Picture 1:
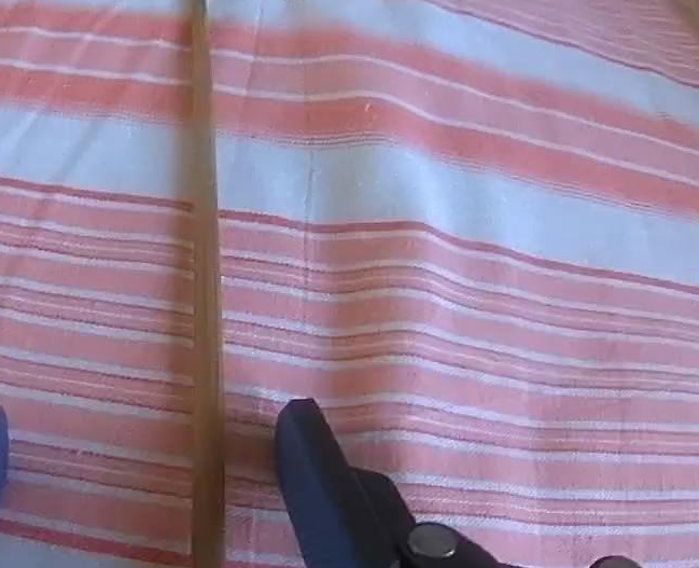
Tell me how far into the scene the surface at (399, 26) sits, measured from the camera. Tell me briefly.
I'd say 21.7 centimetres.
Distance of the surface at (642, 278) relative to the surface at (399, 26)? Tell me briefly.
It comes to 11.5 centimetres.
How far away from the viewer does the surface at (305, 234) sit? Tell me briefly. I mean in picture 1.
Around 15.7 centimetres.
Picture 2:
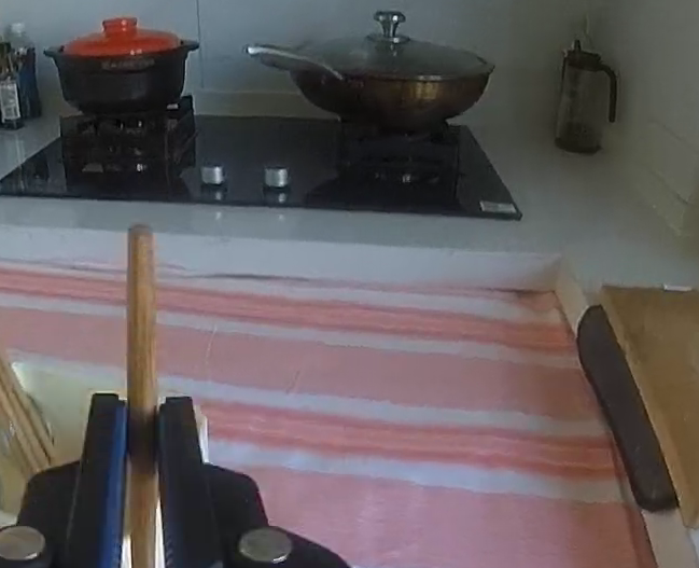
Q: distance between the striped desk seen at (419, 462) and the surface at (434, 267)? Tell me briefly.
29.9 centimetres or so.
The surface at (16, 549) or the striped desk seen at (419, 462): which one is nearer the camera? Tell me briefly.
the surface at (16, 549)
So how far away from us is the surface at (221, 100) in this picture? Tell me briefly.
Approximately 126.5 centimetres.
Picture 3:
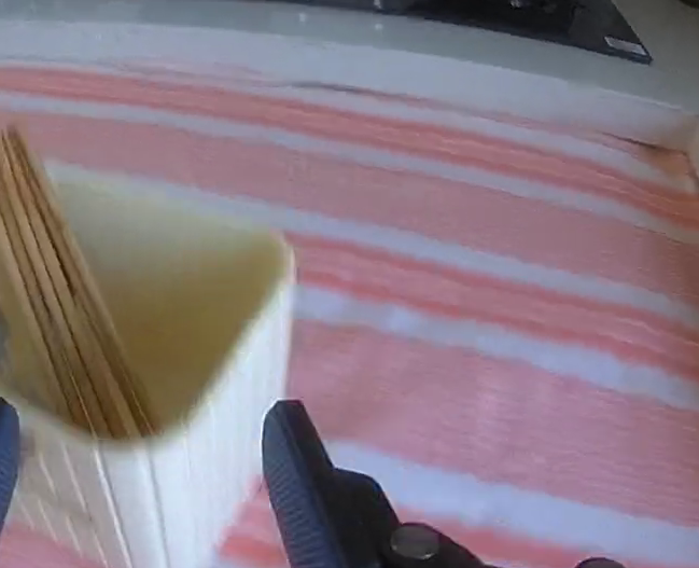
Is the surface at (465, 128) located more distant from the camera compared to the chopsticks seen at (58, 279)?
Yes
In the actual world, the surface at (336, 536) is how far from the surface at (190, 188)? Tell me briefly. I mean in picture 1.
Around 9.9 centimetres.
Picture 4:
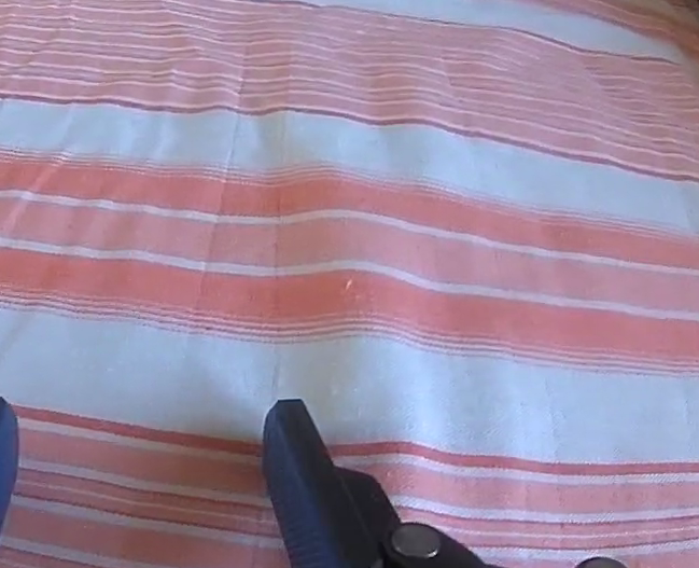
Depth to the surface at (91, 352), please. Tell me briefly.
Its depth is about 13.4 centimetres.
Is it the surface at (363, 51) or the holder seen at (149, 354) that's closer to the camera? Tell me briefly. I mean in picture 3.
The holder seen at (149, 354) is the nearer one.
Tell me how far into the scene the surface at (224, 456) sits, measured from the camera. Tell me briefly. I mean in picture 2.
Looks like 52.5 centimetres.
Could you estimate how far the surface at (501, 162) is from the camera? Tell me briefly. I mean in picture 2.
Looks like 107.1 centimetres.
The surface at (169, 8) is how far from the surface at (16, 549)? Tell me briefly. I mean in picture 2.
The distance is about 128.2 centimetres.
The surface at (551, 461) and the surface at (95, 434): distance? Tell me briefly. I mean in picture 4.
Approximately 9.7 centimetres.
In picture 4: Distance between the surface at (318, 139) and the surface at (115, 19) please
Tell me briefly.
Best guess: 10.0 centimetres.
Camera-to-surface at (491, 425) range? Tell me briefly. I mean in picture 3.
Roughly 36.7 centimetres.
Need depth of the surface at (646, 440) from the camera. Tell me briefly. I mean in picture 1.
Depth: 14.9 centimetres.
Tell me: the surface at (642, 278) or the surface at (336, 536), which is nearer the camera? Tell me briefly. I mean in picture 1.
The surface at (336, 536) is closer to the camera.
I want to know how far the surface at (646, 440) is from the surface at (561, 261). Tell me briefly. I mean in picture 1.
5.3 centimetres
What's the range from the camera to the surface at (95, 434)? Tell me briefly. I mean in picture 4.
About 12.2 centimetres.
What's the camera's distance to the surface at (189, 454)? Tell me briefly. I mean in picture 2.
It's 10.2 centimetres away.
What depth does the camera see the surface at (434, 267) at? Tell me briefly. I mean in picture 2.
It's roughly 78.4 centimetres from the lens.
